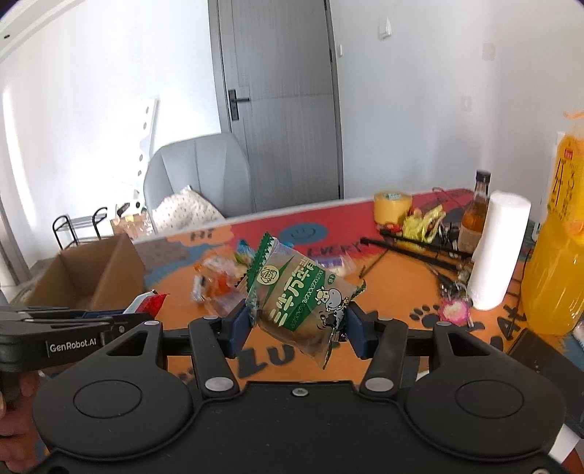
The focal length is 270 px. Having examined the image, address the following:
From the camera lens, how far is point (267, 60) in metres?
1.635

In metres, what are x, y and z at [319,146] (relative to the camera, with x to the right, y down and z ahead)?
(0.150, -0.725, 2.006)

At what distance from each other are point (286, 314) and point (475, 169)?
853 mm

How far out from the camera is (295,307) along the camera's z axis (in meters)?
0.126

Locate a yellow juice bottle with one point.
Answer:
[558,263]

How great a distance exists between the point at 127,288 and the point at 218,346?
0.313 m

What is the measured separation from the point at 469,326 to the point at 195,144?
3.857 ft

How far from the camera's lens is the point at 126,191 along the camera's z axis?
1683 mm

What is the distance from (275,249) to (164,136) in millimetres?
2037

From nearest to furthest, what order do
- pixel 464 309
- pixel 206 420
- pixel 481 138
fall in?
1. pixel 206 420
2. pixel 464 309
3. pixel 481 138

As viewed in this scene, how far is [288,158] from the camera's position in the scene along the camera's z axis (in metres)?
2.011

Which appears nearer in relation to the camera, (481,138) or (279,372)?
(279,372)

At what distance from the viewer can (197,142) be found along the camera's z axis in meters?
1.092

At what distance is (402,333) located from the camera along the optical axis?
0.087 m

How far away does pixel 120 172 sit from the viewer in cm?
177.0

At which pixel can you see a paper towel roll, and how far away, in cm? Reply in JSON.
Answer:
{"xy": [500, 248], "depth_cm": 25.3}

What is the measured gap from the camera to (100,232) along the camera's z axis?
1736 mm

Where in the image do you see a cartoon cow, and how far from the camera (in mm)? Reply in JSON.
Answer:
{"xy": [332, 300], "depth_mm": 126}

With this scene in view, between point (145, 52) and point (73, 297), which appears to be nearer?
point (73, 297)

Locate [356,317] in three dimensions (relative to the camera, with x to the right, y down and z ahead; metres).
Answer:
(0.024, 0.033, 0.110)
